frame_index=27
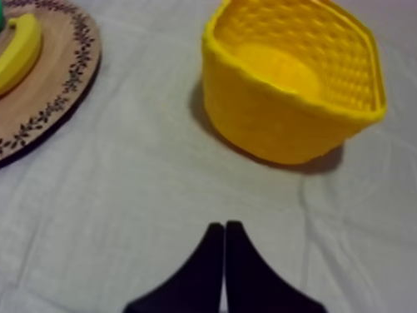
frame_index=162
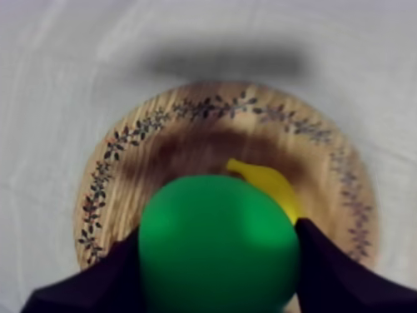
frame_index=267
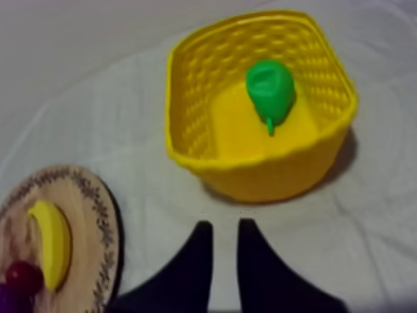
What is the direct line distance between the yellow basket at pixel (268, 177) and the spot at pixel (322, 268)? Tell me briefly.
Looks like 11.1 centimeters.

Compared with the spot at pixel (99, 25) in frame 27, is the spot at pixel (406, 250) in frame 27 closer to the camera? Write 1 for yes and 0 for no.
1

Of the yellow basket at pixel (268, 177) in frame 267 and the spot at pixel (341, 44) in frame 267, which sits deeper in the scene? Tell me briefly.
The spot at pixel (341, 44) in frame 267, I'd say.

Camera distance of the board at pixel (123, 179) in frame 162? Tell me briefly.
About 31.3 centimeters from the camera.

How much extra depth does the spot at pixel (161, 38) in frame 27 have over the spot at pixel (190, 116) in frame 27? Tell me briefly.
6.1 centimeters.

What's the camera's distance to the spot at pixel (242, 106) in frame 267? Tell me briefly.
43.8 centimeters, roughly.

